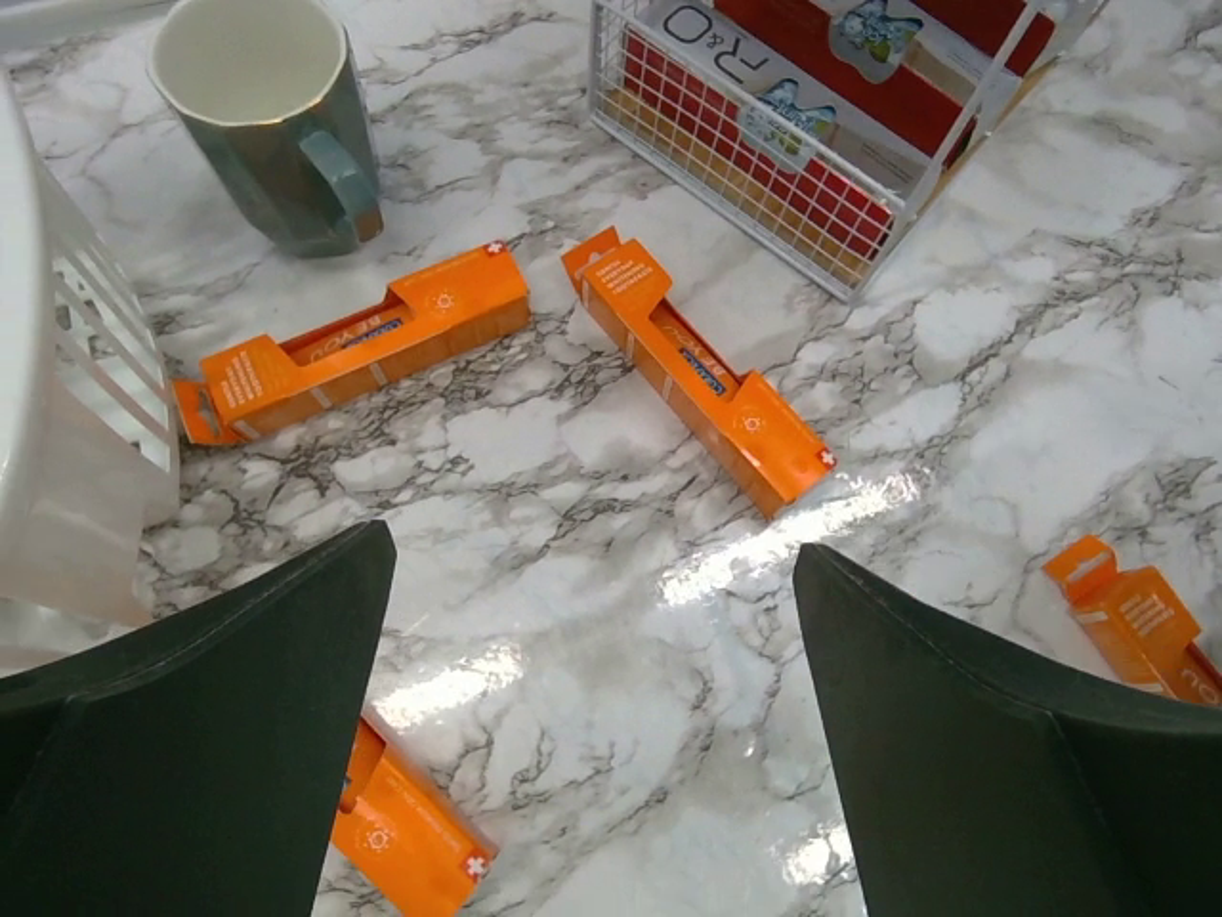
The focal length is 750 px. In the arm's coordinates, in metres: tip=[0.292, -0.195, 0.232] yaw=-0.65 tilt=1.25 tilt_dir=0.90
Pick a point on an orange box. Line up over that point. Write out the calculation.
Orange box: at (736, 415)
Going straight down, the gripper lands at: (573, 676)
Offset right in the picture ≈ 0.076 m
Offset up in the picture ≈ 0.118 m
Picture right, in the arm's axes = (cos(yaw), sin(yaw)) = (cos(-0.65), sin(-0.65)) = (0.796, -0.605)
Picture up, in the arm's axes = (-sin(yaw), cos(yaw)) = (0.605, 0.796)
Move = offset right × picture right + offset up × picture up = 0.076 × (0.796, -0.605) + 0.118 × (0.605, 0.796) = (0.132, 0.048) m
Target = tip + move = (0.292, -0.195) + (0.132, 0.048) = (0.424, -0.147) m
Distance to move = √(0.132² + 0.048²) = 0.140 m
Already lined up (within 0.02 m)? 0.140 ≥ 0.02, so no
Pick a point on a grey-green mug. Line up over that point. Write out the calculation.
Grey-green mug: at (256, 75)
Going straight down, the gripper lands at: (573, 676)
Offset right in the picture ≈ -0.149 m
Offset up in the picture ≈ 0.251 m
Picture right, in the arm's axes = (cos(yaw), sin(yaw)) = (cos(-0.65), sin(-0.65)) = (0.796, -0.605)
Picture up, in the arm's axes = (-sin(yaw), cos(yaw)) = (0.605, 0.796)
Move = offset right × picture right + offset up × picture up = -0.149 × (0.796, -0.605) + 0.251 × (0.605, 0.796) = (0.033, 0.290) m
Target = tip + move = (0.292, -0.195) + (0.033, 0.290) = (0.325, 0.095) m
Distance to move = √(0.033² + 0.290²) = 0.292 m
Already lined up (within 0.02 m)? 0.292 ≥ 0.02, so no
